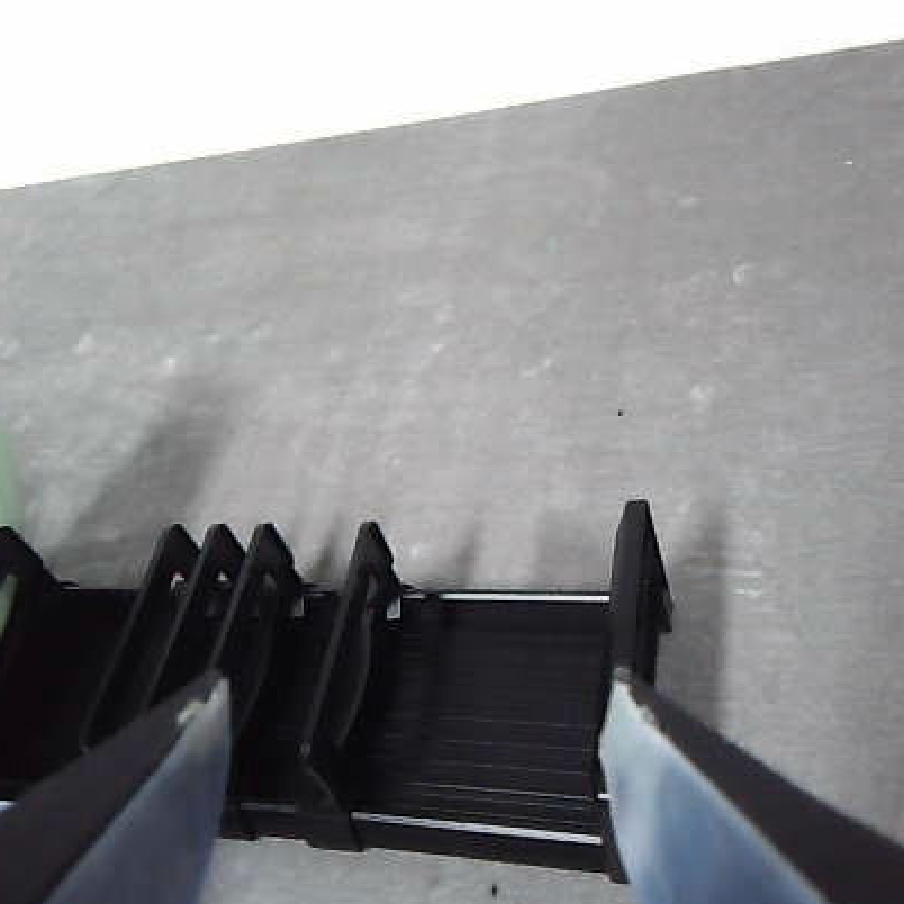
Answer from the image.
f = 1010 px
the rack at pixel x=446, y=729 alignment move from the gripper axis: right: 12 millimetres, down: 168 millimetres
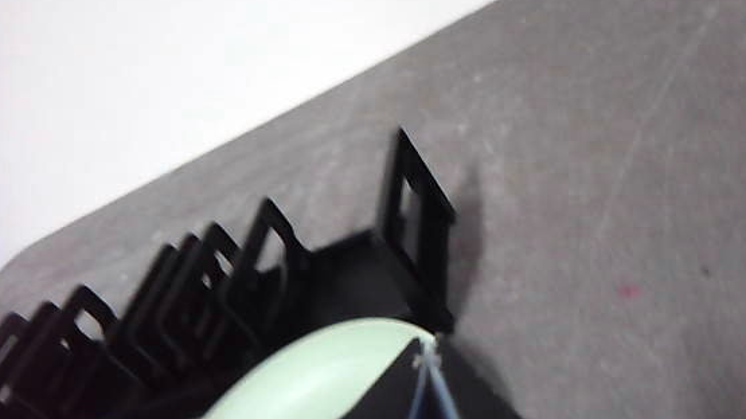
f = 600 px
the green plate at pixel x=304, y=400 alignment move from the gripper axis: left: 65 millimetres, down: 123 millimetres
